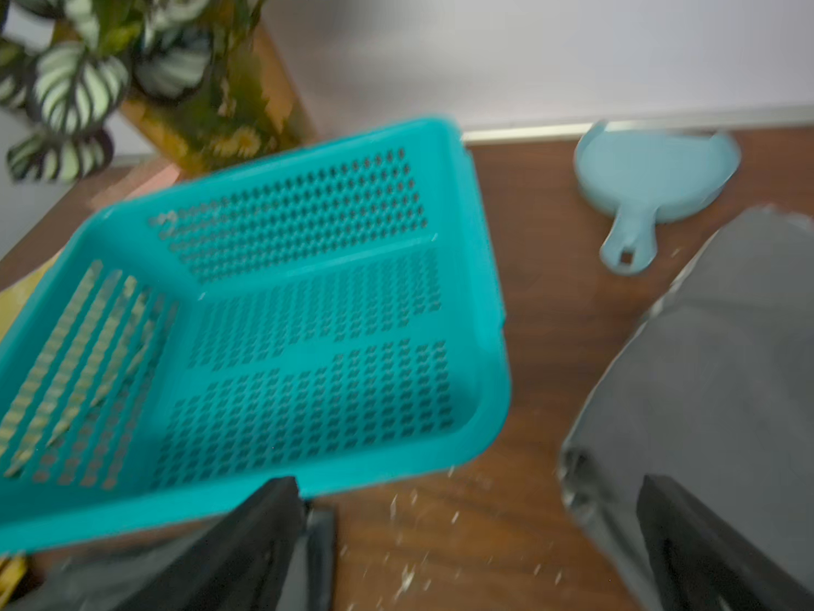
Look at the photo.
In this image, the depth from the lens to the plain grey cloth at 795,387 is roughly 23.1 cm.
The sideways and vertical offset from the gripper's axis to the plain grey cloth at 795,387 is 22.0 cm right and 6.7 cm down.
